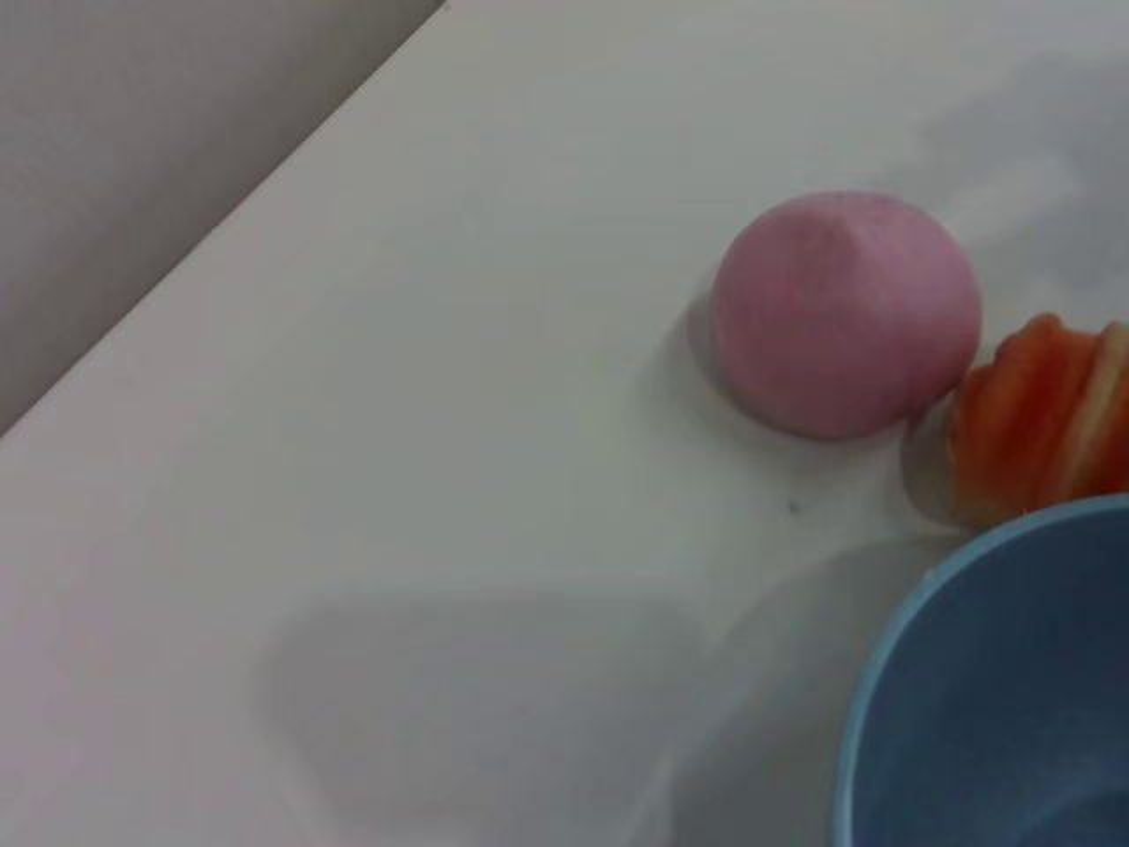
Would a 10cm slot accommodate the pink ball seen at x=844, y=292 widthwise?
Yes
Estimate the distance between the camera and the pink ball seen at x=844, y=292.
25.2cm
